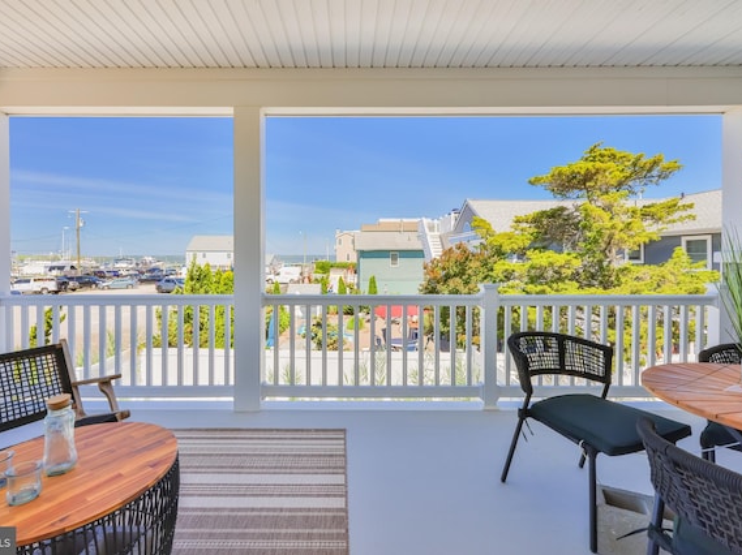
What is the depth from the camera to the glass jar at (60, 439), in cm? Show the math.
Edge pixels: (60, 394), (60, 475)
Actual size across the line of sight ≈ 25.4 cm
Apparent size = 475 - 394 = 81 px
Focal length ≈ 370 px
Distance = focal length * actual size / apparent size = 370 * 25.4 / 81 = 116.0 cm
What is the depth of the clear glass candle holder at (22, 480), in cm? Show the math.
Edge pixels: (24, 461), (24, 504)
Actual size across the line of sight ≈ 12.0 cm
Apparent size = 504 - 461 = 43 px
Distance = focal length * actual size / apparent size = 370 * 12.0 / 43 = 103.3 cm
